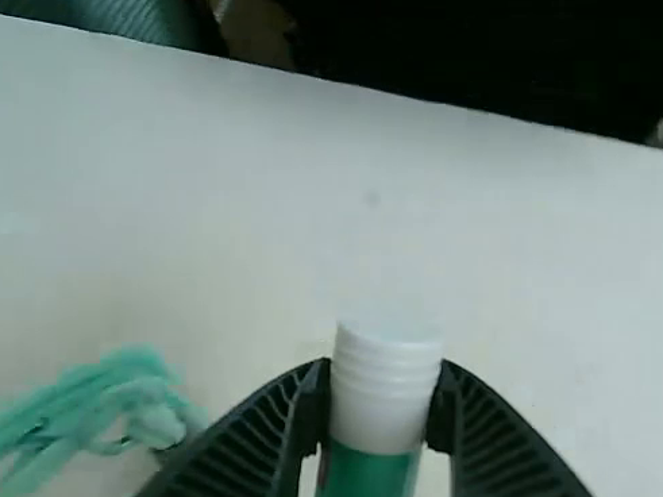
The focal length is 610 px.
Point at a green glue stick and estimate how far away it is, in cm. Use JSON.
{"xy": [385, 370], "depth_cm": 12.1}
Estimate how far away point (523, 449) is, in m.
0.10
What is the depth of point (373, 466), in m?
0.12
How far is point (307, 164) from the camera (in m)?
0.46
